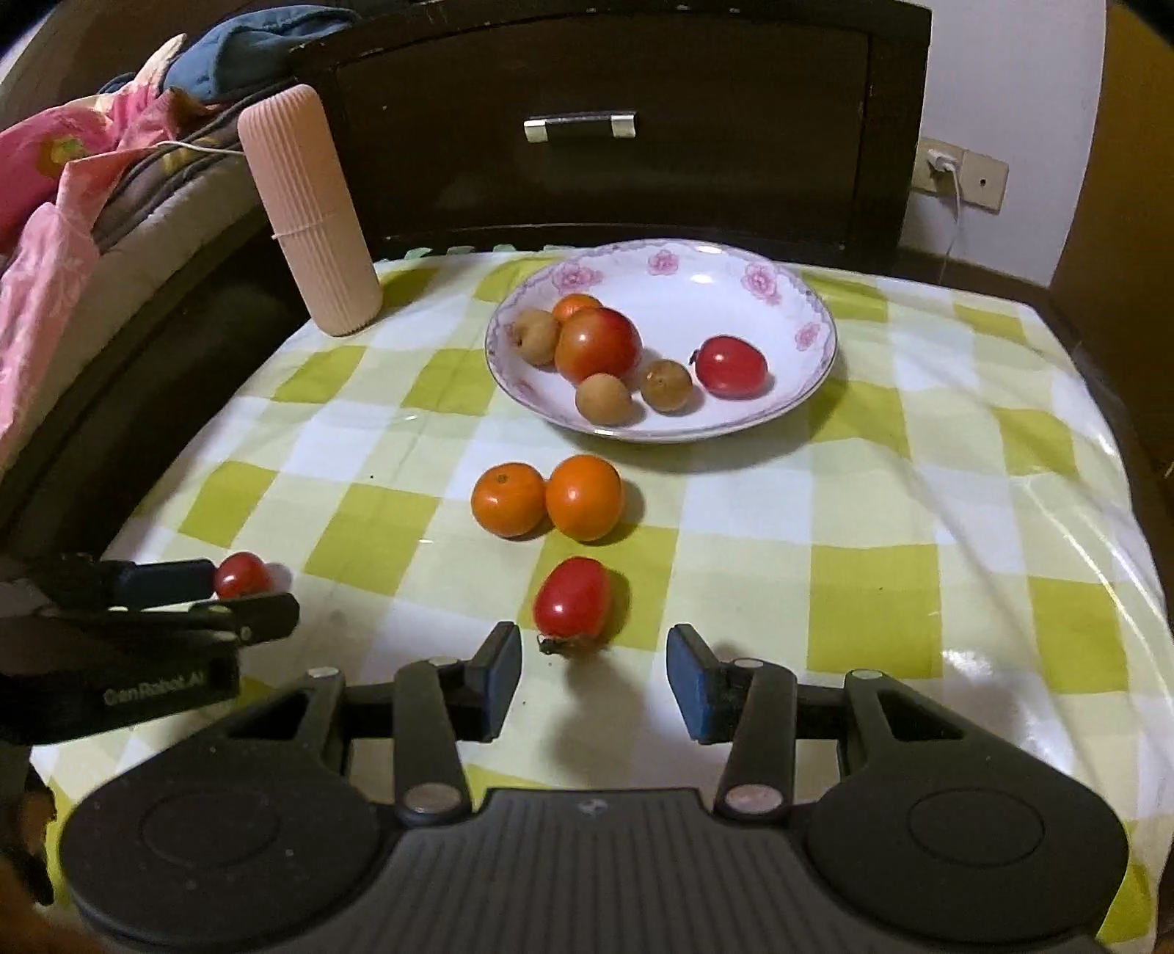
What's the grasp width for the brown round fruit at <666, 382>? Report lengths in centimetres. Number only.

2.5

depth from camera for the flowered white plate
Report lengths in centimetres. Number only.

32.2

